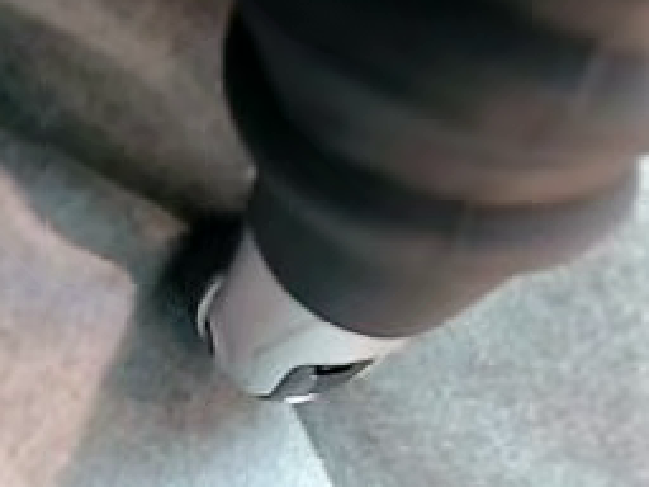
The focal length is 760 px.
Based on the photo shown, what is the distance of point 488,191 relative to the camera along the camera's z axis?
0.227ft

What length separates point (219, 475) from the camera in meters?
0.093

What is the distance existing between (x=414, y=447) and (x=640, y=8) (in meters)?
0.065

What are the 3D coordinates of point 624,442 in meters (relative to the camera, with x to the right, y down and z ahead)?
(0.038, 0.026, 0.102)

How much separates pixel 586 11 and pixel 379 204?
0.074ft

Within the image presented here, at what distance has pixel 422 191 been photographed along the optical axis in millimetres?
70

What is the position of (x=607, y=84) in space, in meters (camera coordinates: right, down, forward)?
(0.020, -0.011, 0.060)

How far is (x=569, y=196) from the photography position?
0.236 ft

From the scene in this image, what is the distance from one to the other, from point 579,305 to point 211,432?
0.160 feet

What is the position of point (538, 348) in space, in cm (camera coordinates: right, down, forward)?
(2.7, 1.4, 10.2)

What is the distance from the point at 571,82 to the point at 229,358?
50 millimetres

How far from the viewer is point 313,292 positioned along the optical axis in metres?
0.078

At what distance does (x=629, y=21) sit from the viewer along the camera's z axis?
0.057 m

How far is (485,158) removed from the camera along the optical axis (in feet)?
0.213

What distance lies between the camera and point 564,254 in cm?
7.7

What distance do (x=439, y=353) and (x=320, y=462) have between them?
22mm

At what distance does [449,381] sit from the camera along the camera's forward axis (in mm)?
103
